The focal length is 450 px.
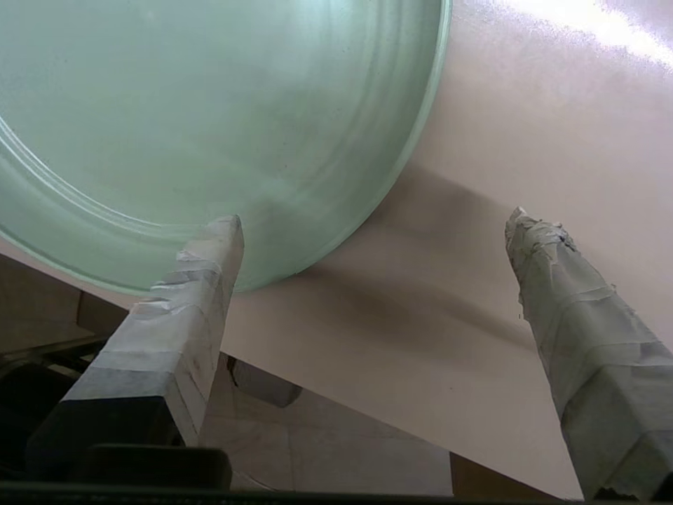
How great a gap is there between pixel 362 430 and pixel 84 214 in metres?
1.42

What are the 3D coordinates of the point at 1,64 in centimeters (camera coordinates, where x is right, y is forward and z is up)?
(-12.4, 16.8, 7.0)

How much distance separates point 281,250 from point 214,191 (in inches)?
1.44

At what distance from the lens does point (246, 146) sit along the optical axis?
6.83 inches

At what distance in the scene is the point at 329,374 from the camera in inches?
8.24

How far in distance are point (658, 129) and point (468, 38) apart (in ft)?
0.23

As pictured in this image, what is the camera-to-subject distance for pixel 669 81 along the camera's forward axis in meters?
0.14

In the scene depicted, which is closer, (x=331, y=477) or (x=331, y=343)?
(x=331, y=343)

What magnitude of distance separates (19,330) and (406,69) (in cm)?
167.2

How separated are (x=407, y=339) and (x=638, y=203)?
101 mm

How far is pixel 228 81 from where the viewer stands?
161mm

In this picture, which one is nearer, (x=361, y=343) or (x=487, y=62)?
(x=487, y=62)

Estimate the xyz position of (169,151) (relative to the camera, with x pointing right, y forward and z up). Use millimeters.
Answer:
(-66, 178, 39)

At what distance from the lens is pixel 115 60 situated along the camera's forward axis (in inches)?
6.48

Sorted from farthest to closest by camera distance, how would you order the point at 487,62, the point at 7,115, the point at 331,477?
the point at 331,477 → the point at 7,115 → the point at 487,62

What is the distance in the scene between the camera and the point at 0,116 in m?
0.17

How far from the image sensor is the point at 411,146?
0.503 ft

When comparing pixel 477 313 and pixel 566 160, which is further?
pixel 477 313

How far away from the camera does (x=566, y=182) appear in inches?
6.21

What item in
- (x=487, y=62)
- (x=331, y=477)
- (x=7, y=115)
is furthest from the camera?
(x=331, y=477)

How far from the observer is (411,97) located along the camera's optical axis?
5.99 inches

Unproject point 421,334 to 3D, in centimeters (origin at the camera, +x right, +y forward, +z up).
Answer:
(3.6, 19.3, -3.5)

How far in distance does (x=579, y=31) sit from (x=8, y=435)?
53.0 centimetres
